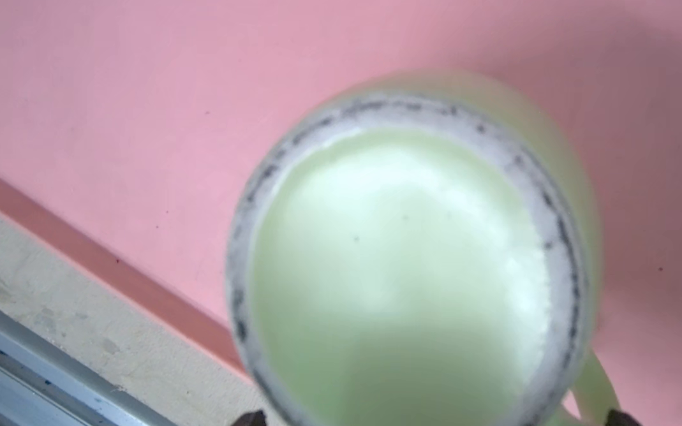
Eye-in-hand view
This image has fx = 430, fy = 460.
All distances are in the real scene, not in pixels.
Going straight from the point at (663, 37) to the point at (527, 171) covers 4.8 inches.
Seen from the camera, of the point at (674, 251) and the point at (121, 119) the further one is the point at (121, 119).
In this image, the depth of the point at (663, 37) is roughly 5.0 inches.
Measured from the camera, the closer of the point at (164, 145) and the point at (527, 171) is the point at (527, 171).
The z-distance from the camera to the point at (110, 301) is 9.0 inches.
